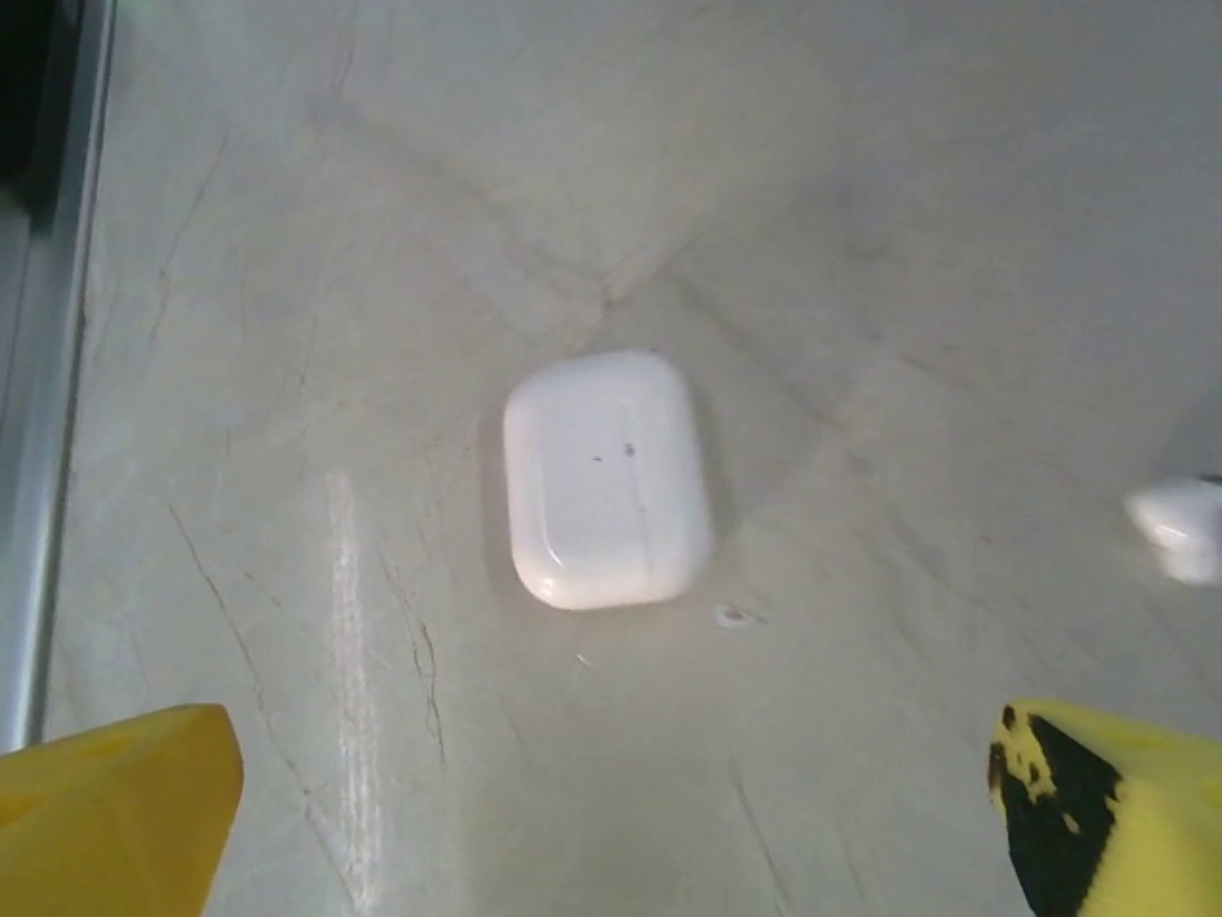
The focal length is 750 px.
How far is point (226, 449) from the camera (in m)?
0.198
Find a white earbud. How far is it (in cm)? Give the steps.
Pixel: (1177, 514)
Endpoints: (1173, 480), (1173, 577)
Span in the image = 577 − 480 = 97 px
True span ≈ 2.1 cm
Depth = focal length × true span / span in the image = 750 × 2.1 / 97 = 16.2 cm
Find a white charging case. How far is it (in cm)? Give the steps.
Pixel: (604, 482)
Endpoints: (591, 358), (619, 603)
Span in the image = √((619 − 591)² + (603 − 358)²) = 247 px
True span ≈ 5.7 cm
Depth = focal length × true span / span in the image = 750 × 5.7 / 247 = 17.3 cm
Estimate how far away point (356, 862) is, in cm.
15.8
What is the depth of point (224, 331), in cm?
21.1
